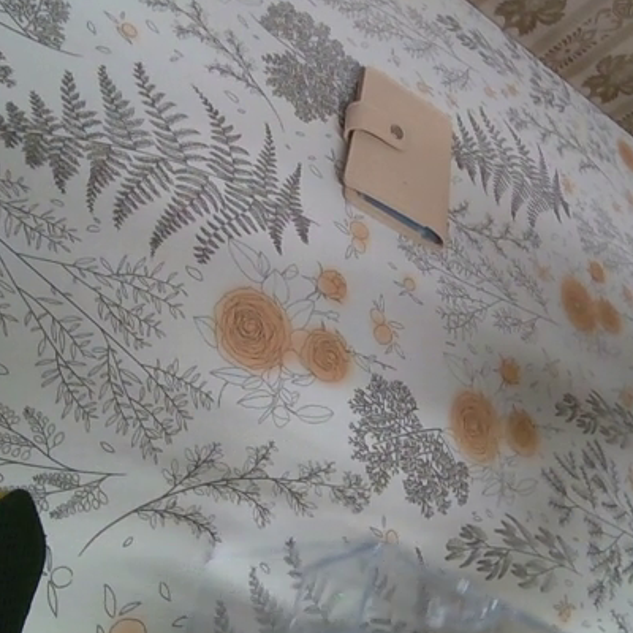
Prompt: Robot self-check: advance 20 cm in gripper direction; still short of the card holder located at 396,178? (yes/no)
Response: Yes.

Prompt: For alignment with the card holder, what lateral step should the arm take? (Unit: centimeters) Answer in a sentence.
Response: The horizontal offset in the image from the tool tip to the card holder is 3.9 cm to the right.

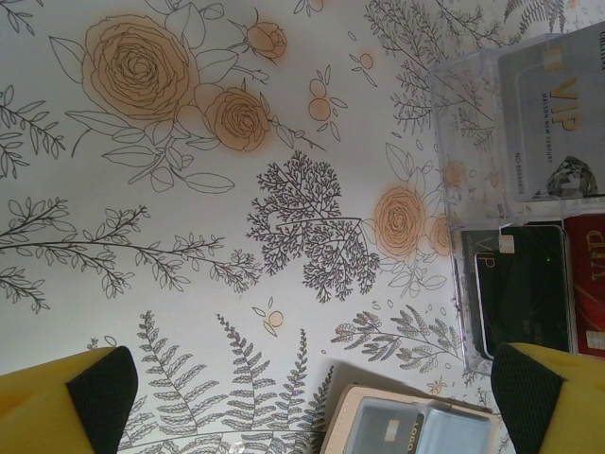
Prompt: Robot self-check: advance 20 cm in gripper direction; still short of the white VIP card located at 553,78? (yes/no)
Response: No.

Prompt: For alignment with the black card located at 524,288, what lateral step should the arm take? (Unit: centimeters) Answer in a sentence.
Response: The horizontal offset in the image from the tool tip to the black card located at 524,288 is 13.1 cm to the right.

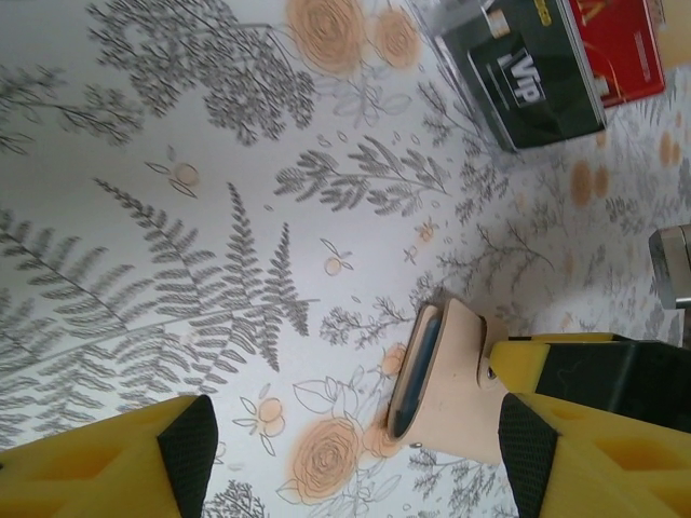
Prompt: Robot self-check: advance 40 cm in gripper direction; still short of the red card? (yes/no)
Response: No.

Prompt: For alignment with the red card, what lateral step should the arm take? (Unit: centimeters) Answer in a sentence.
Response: The horizontal offset in the image from the tool tip to the red card is 13.0 cm to the right.

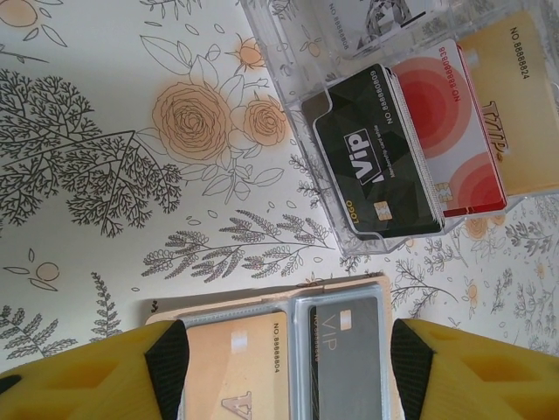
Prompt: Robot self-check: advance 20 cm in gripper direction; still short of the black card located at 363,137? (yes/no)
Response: No.

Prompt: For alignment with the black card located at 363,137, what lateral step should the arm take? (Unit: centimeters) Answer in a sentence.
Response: The horizontal offset in the image from the tool tip to the black card located at 363,137 is 4.1 cm to the right.

